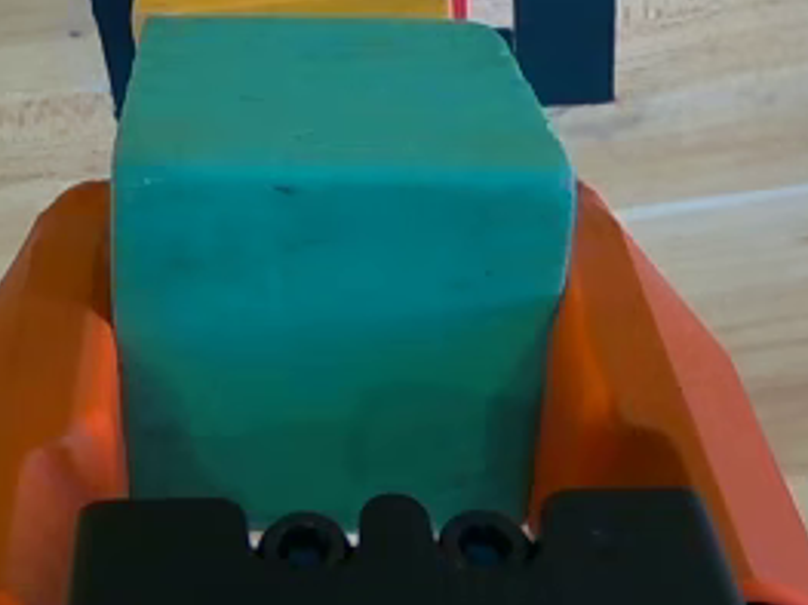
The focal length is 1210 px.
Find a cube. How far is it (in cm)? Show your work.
Position in the image: (330, 250)
Edges: (112, 271), (566, 271)
Span in the image = 566 - 112 = 454 px
Physical span ≈ 4.1 cm
Distance = focal length · physical span / span in the image = 1210 · 4.1 / 454 = 10.9 cm
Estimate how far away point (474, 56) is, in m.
0.125
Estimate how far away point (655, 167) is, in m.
0.257
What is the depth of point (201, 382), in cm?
11.6
